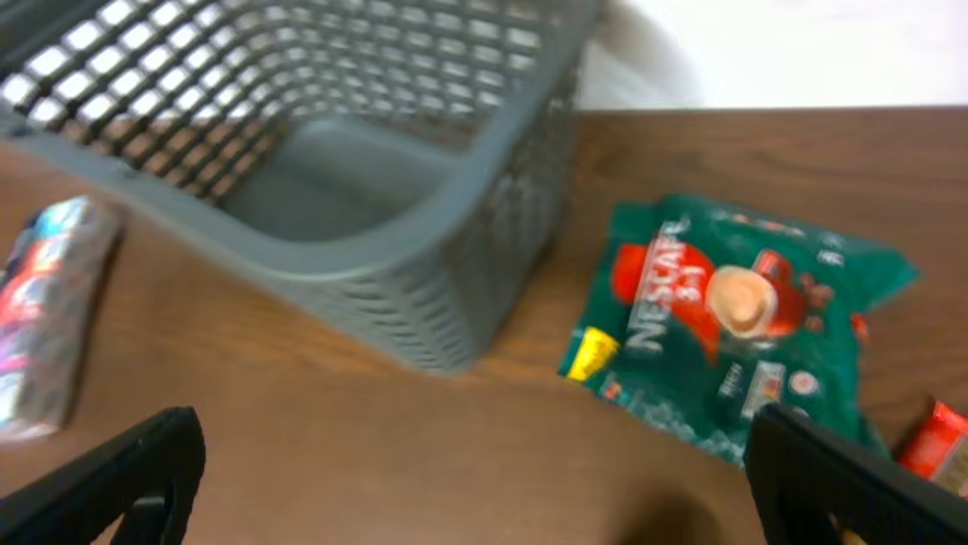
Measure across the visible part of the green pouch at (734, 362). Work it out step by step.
True size ≈ 19.4 cm
Edges: (712, 452), (770, 218)
Size in the image = √((770 - 712)² + (452 - 218)²) = 241 px
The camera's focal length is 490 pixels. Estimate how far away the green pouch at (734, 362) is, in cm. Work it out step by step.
Distance from the camera = focal length × true size / size in the image = 490 × 19.4 / 241 = 39.4 cm
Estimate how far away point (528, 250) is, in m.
0.41
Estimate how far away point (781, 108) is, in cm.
56.3
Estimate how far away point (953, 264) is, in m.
0.44
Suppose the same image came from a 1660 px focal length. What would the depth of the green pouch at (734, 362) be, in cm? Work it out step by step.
Distance from the camera = focal length × true size / size in the image = 1660 × 19.4 / 241 = 133.6 cm
